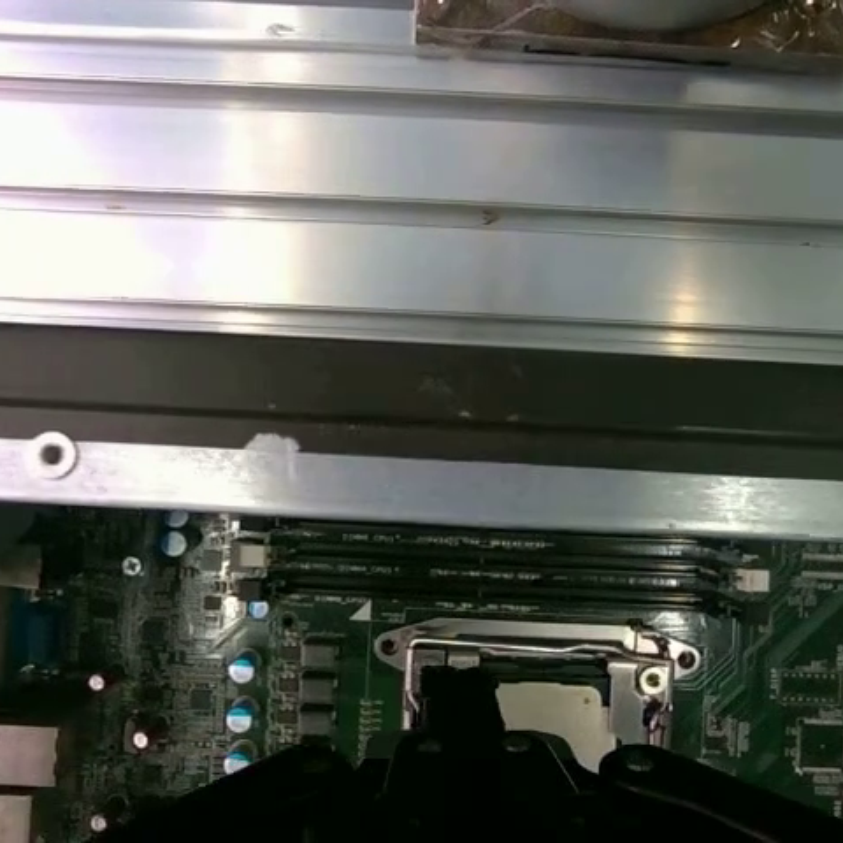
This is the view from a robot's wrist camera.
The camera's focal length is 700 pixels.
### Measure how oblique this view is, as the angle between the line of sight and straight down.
1 degree.

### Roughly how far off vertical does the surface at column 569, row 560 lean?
86 degrees.

